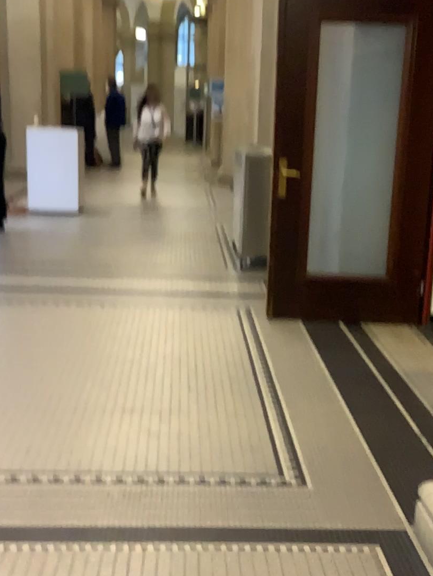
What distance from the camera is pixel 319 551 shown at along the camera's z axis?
9.18 feet

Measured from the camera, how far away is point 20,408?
154 inches

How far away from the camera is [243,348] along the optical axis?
458 cm

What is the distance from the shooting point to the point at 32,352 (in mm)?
4469

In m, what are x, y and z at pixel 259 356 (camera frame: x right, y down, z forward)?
(0.23, 0.36, 4.48)

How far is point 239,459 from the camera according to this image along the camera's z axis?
343cm

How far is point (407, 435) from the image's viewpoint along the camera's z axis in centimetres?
366

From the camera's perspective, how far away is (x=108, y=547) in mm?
2790

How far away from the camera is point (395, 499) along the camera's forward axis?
3.19 meters

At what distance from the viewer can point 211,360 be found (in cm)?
440

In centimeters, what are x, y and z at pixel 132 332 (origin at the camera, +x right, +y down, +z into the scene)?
(-47, 25, 474)
